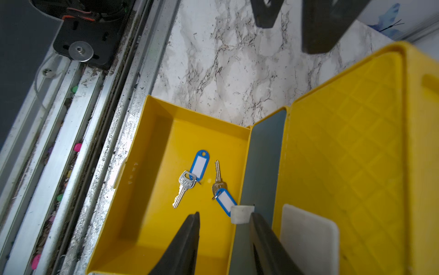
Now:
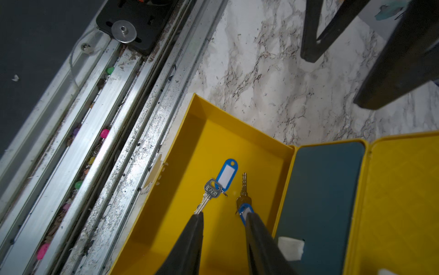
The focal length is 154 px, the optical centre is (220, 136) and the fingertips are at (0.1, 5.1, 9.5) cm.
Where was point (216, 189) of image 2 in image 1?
[191, 179]
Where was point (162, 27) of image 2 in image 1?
[118, 41]
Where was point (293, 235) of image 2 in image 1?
[247, 203]
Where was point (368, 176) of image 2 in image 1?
[287, 135]
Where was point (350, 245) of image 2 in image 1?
[276, 197]
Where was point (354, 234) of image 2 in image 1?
[279, 186]
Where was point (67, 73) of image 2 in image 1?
[34, 99]
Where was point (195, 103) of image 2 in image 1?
[153, 104]
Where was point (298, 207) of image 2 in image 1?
[252, 177]
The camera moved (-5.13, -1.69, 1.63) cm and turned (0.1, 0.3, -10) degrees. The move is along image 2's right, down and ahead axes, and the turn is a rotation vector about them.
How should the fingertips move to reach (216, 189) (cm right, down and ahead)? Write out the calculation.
Same point in image 1: (191, 179)
Lens distortion: small
Corrected for the turn = (191, 179) rotated by (-0.1, -0.3, 10) degrees = (183, 174)
Disparity in x = 183 − 216 = -33 px
Pixels from centre = 183 − 220 = -37 px
Depth = (focal length × move right − pixels from centre × move ahead) / disparity = (154 × (-5.13) − (-37) × 1.63) / (-33) = (-790.02 − (-60.31)) / (-33) = -729.71 / (-33) = 22.1 cm
Right of the camera ≈ -0.5 cm
Down from the camera ≈ 7.0 cm
From the fingertips = (right, down, depth) − fingertips = (-0.5, 7.0, 22.1) − (0.1, 5.1, 9.5) = (-0.6, 1.9, 12.6) cm
If I closed now, would that point be between the fingertips? no
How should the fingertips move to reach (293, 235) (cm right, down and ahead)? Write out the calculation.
Same point in image 1: (247, 203)
Lens distortion: small
Corrected for the turn = (247, 203) rotated by (-0.1, -0.3, 10) degrees = (234, 207)
Disparity in x = 234 − 293 = -59 px
Pixels from centre = 234 − 220 = 14 px
Depth = (focal length × move right − pixels from centre × move ahead) / disparity = (154 × (-5.13) − 14 × 1.63) / (-59) = (-790.02 − 22.82) / (-59) = -812.84 / (-59) = 13.8 cm
Right of the camera ≈ 6.5 cm
Down from the camera ≈ 8.3 cm
From the fingertips = (right, down, depth) − fingertips = (6.5, 8.3, 13.8) − (0.1, 5.1, 9.5) = (6.4, 3.2, 4.3) cm
If I closed now, would that point be between the fingertips? no
